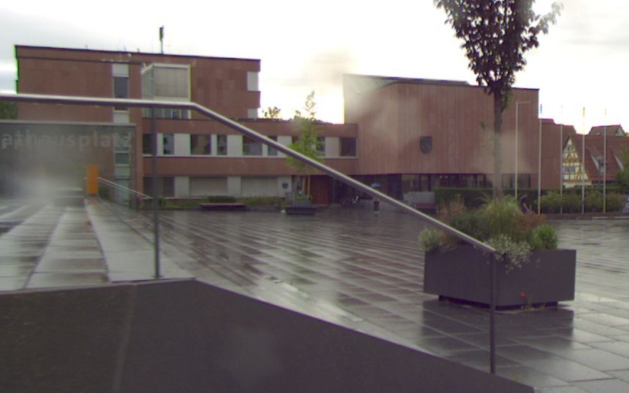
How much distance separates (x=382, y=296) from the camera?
10.5 meters

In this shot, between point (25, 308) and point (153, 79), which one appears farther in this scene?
point (153, 79)

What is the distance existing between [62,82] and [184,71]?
790 inches

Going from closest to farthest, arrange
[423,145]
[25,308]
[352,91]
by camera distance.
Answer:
[25,308], [423,145], [352,91]

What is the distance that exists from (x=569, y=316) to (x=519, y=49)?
361 centimetres

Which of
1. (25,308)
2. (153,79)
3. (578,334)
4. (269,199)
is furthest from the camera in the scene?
(153,79)

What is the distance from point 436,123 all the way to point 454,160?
3.10 m

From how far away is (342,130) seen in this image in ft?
213

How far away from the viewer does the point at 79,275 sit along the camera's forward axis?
170 inches

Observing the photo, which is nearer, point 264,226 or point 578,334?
point 578,334

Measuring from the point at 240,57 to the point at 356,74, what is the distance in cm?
1152

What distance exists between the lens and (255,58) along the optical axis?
74.0m

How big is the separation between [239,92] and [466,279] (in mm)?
65292

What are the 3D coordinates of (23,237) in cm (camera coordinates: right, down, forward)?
(-259, 36, 743)

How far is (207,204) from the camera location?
5223 centimetres

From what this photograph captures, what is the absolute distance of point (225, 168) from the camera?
205ft

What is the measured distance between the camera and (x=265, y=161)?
63.3 m

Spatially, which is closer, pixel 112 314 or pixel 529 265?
pixel 112 314

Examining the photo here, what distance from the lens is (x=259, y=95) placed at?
74147 mm

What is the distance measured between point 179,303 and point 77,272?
76cm

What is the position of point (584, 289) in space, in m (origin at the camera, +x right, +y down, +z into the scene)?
(4.38, 1.45, 11.90)

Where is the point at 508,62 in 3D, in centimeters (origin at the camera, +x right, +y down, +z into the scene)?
(258, -171, 995)

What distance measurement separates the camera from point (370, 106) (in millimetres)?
62221
